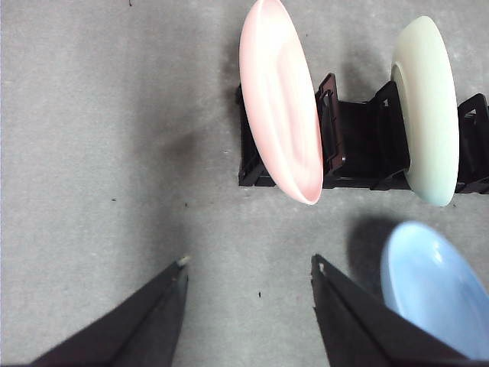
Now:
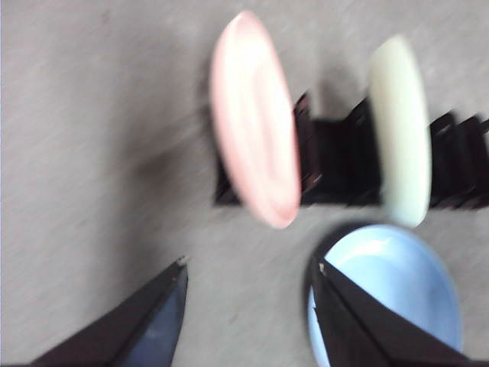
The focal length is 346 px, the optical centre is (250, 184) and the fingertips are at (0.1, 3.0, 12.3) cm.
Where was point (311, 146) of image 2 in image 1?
[336, 128]
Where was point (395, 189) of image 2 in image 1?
[423, 170]
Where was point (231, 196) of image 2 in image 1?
[257, 176]
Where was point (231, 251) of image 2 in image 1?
[257, 230]
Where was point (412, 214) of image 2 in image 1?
[440, 196]
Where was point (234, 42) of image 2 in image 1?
[260, 24]
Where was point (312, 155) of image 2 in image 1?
[337, 137]
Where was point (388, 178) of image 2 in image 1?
[415, 159]
